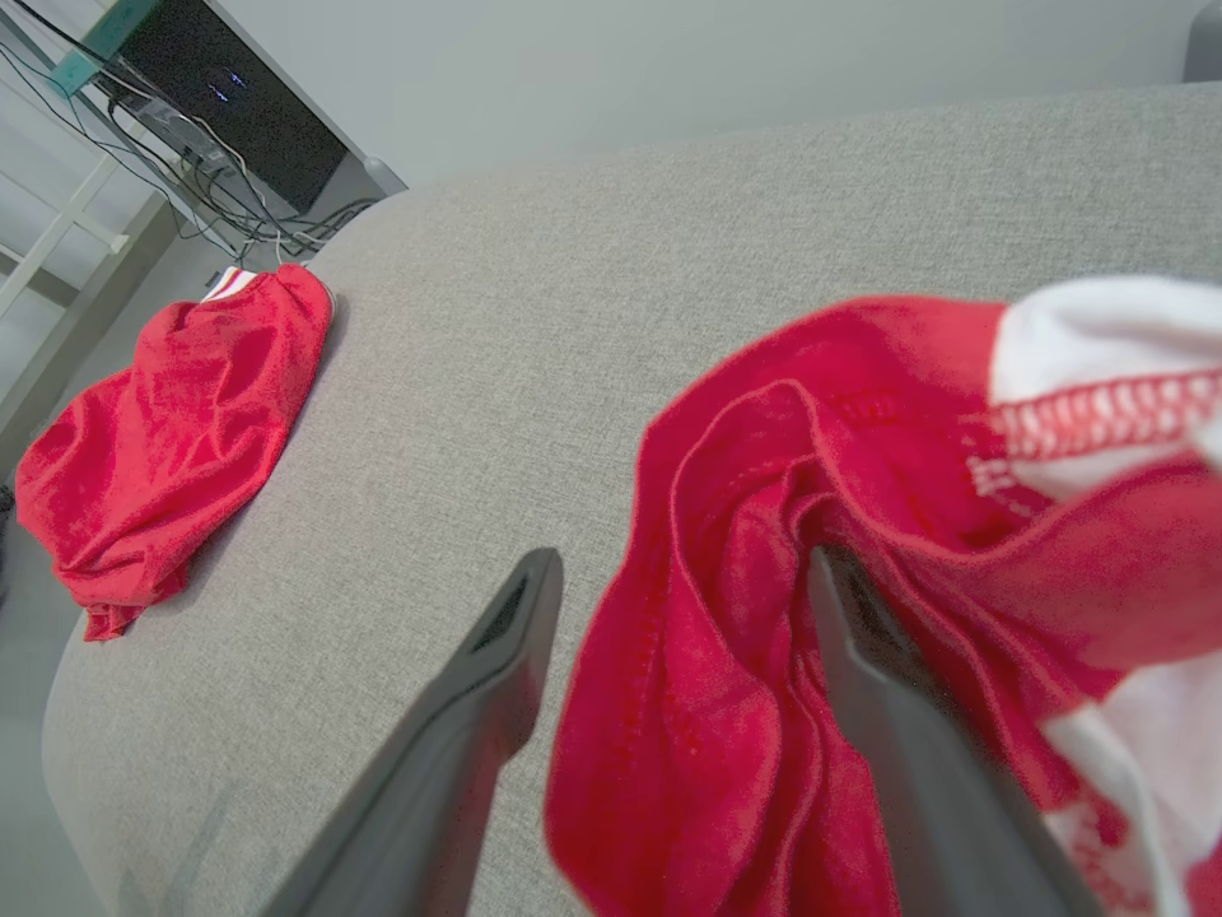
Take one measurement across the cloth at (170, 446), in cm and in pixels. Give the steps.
True size ≈ 21.4 cm
Edge pixels: (56, 573), (319, 281)
Size in pixels = sqrt((319 - 56)^2 + (573 - 281)^2) = 393 px
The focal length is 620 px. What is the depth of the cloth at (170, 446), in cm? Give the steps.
Depth = focal length * true size / size in pixels = 620 * 21.4 / 393 = 33.8 cm
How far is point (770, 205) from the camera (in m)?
0.261
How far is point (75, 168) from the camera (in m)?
1.586
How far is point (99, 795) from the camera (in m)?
0.305
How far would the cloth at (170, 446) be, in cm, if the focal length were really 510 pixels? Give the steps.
Depth = focal length * true size / size in pixels = 510 * 21.4 / 393 = 27.8 cm
